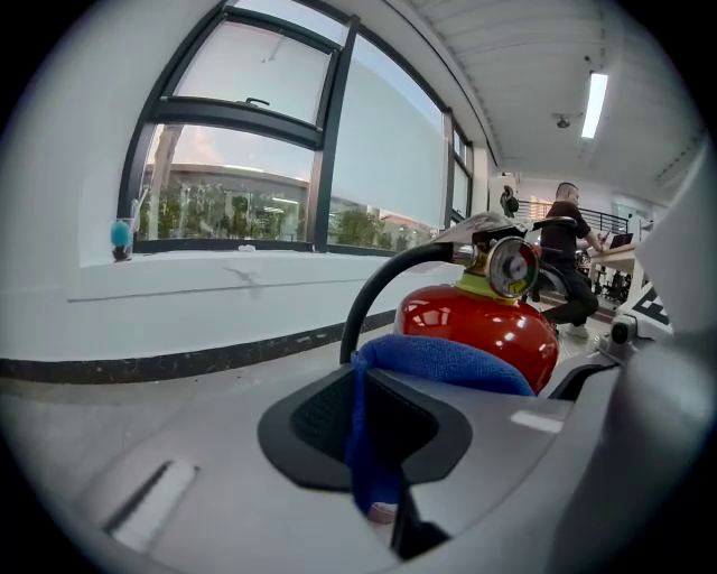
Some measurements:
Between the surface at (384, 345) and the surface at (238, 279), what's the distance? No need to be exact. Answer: ~52 cm
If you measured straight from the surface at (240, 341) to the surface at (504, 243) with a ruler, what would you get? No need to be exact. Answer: ~67 cm
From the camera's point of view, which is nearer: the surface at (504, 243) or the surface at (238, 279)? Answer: the surface at (504, 243)
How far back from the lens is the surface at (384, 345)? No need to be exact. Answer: ~11 cm
